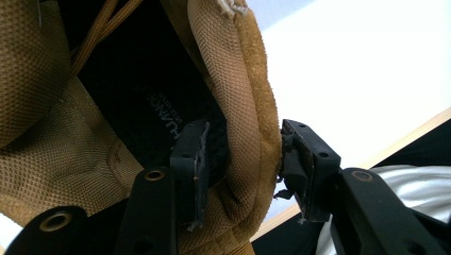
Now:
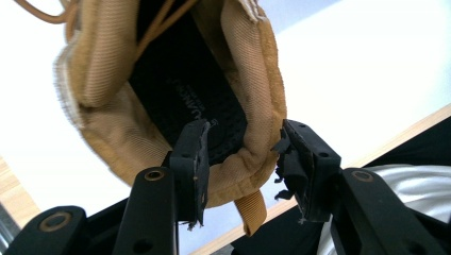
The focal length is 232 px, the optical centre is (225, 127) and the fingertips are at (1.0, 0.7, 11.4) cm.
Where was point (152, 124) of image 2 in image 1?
[119, 142]
